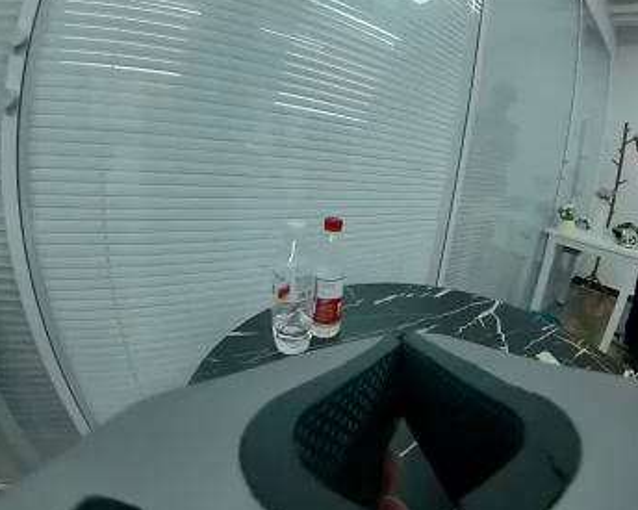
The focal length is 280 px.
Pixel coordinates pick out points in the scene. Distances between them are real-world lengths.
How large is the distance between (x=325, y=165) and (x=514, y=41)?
0.914m

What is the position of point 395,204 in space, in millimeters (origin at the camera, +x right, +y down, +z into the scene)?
(215, -140, 766)

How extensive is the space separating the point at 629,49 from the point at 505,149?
8.212 ft

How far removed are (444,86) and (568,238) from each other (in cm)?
124.0

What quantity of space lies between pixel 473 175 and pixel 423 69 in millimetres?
414

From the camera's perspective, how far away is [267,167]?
0.587 metres

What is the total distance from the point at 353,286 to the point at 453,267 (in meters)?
0.453

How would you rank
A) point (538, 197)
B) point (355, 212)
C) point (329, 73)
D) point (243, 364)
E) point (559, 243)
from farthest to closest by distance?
point (559, 243)
point (538, 197)
point (355, 212)
point (329, 73)
point (243, 364)

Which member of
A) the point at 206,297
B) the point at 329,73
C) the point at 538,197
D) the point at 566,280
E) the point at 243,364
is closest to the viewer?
the point at 243,364

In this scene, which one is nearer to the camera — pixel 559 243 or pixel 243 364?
pixel 243 364

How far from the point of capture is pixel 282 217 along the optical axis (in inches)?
25.39

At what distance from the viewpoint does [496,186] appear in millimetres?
916

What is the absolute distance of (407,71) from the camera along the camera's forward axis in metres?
0.603

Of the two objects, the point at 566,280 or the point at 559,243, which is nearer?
the point at 559,243

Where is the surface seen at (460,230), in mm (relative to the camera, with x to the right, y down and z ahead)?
(496, -73, 903)

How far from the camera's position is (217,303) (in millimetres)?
659

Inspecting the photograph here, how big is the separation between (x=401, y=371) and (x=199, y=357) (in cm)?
69.6

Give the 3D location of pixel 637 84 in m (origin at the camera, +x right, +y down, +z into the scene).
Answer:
(2.780, -1.438, 1.127)

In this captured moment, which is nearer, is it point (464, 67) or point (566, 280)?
point (464, 67)

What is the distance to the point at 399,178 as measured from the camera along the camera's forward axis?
0.735 m

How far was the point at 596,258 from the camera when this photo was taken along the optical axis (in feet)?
6.141

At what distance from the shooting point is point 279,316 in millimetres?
484

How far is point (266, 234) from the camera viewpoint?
64.6 cm
